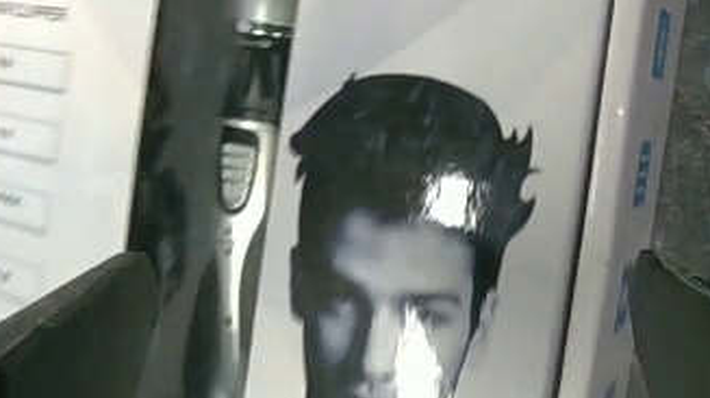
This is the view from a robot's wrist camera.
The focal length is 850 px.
> what sideways move puts the gripper in line with the box at (428, 83)? (in inches) Number only. Count right as positive.
0.3
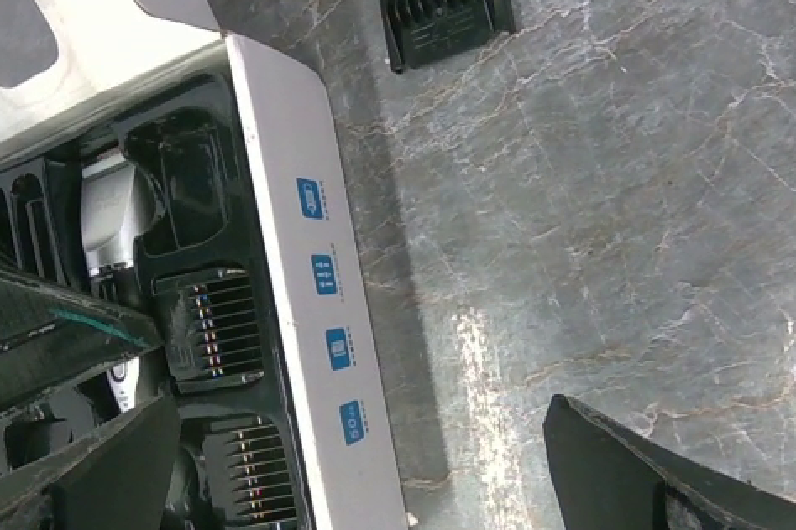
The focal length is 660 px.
> what sideways move puts the gripper in line with the small black plastic comb guard? (in inches) Number only. Count right as positive.
1.2
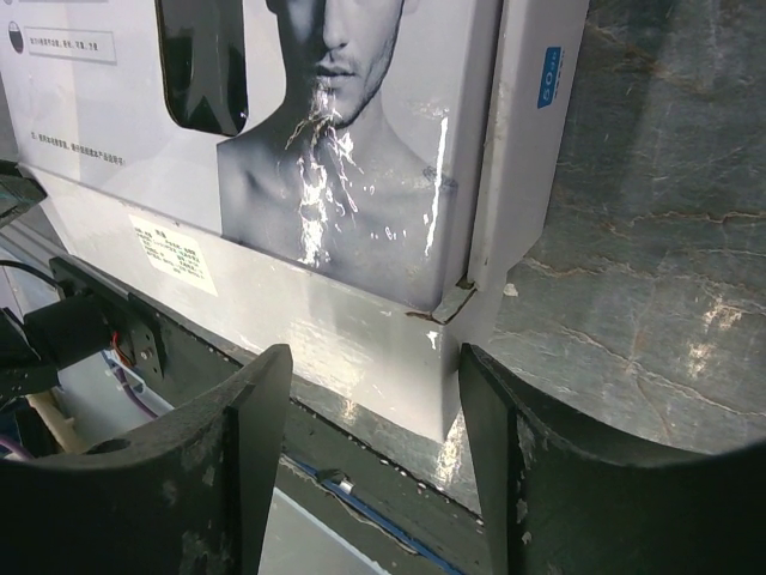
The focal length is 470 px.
> what sideways move puts the gripper in line with the box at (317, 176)? (in inches) Number only. Use signs: + is right.
-0.6
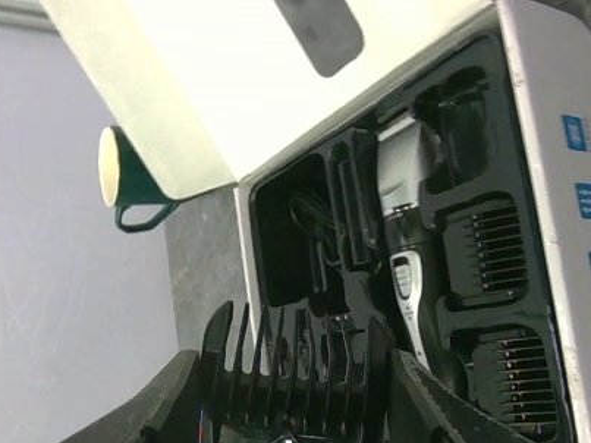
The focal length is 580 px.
> what sideways move puts the gripper in line with the box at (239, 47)? (in inches) Number only. Positive means right.
-1.5
